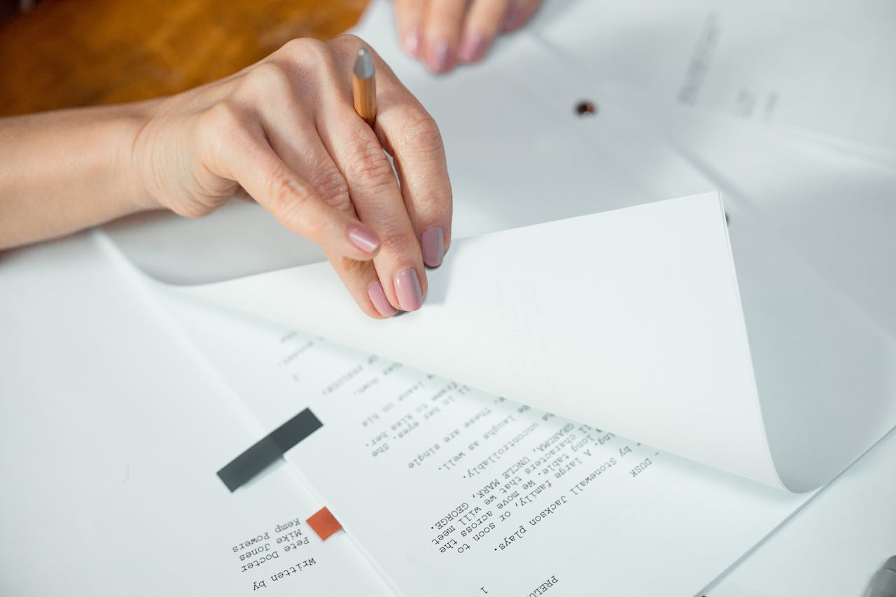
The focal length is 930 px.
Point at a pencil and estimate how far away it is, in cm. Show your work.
Position in the image: (365, 87)
Opposite edges: (362, 47), (368, 124)
Apparent size = √((368 − 362)² + (124 − 47)²) = 77 px
Physical size ≈ 2.8 cm
Distance = focal length × physical size / apparent size = 930 × 2.8 / 77 = 33.8 cm
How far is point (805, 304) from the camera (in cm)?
38.3
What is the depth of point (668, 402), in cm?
33.1
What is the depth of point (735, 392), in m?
0.322
